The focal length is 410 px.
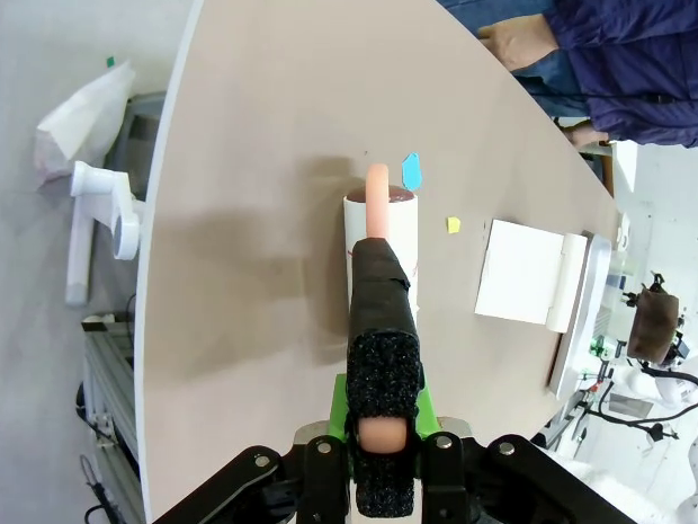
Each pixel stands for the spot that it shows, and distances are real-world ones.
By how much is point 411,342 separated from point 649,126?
703mm

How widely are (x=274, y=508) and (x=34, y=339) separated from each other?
3.280 feet

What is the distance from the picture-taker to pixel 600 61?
484 mm

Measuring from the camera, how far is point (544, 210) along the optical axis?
0.53 meters

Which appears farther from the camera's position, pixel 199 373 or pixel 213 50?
pixel 199 373

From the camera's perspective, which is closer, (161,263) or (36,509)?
(161,263)

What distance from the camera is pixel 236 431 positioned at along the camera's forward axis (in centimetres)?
22.8

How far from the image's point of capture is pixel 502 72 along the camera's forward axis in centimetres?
37.6

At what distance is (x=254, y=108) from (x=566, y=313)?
0.37 m

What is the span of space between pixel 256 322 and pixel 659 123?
0.69 m

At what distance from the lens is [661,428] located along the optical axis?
1843 millimetres

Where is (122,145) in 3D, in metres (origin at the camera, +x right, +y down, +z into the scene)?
(-0.498, -0.256, 0.781)

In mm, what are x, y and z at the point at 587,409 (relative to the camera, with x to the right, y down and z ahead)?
(1514, 933, 2179)

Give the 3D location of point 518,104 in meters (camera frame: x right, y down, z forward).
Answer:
(0.192, -0.179, 0.415)

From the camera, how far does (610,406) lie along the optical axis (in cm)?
227.7

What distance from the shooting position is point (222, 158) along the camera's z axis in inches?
7.50

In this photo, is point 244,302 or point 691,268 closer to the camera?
point 244,302

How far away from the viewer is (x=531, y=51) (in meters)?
0.49

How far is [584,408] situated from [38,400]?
8.952 feet

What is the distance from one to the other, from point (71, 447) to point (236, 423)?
1000 mm

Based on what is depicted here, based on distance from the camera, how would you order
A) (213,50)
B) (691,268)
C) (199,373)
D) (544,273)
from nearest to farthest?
(213,50) → (199,373) → (544,273) → (691,268)

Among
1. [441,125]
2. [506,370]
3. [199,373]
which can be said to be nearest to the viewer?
[199,373]

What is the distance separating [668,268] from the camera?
2.79m
